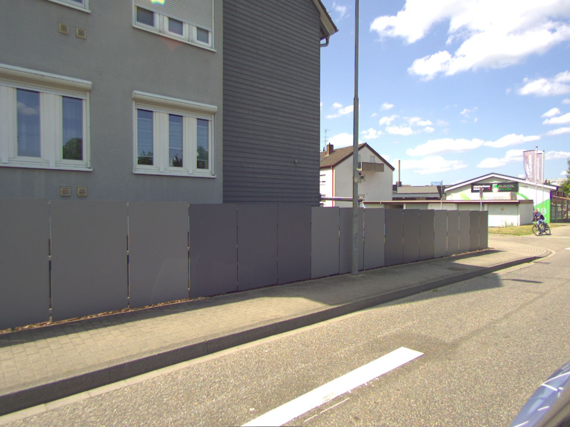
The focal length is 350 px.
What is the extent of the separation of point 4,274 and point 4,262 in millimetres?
122

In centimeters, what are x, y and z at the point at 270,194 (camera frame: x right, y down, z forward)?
(-42, -54, 1026)

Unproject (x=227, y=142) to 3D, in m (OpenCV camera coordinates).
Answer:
(-1.51, -1.80, 9.22)

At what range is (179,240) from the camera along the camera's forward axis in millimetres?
5175

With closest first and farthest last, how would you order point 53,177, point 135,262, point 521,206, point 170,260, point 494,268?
point 135,262 → point 170,260 → point 53,177 → point 494,268 → point 521,206

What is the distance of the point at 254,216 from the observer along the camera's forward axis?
6.12 m

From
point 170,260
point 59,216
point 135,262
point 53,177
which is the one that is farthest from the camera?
point 53,177

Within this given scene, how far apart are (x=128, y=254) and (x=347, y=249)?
476cm

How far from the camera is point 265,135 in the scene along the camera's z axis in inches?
396

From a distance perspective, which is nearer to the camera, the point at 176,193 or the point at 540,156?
the point at 176,193

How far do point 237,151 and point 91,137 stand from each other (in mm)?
4062

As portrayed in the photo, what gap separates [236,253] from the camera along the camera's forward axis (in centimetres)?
588

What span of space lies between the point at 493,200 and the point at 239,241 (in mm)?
36001

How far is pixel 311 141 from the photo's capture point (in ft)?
37.0

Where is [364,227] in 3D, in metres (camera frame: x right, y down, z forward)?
(1.84, 0.31, 8.32)

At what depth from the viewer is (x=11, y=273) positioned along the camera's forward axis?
3.80 meters

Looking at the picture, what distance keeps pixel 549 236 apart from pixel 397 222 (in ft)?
60.6

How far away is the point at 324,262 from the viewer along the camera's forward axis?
735 centimetres

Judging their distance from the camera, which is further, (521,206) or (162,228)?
(521,206)

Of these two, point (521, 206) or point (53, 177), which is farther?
point (521, 206)

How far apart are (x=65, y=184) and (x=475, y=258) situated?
1079cm

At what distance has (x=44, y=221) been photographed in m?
4.01

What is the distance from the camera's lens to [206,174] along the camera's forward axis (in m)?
7.49
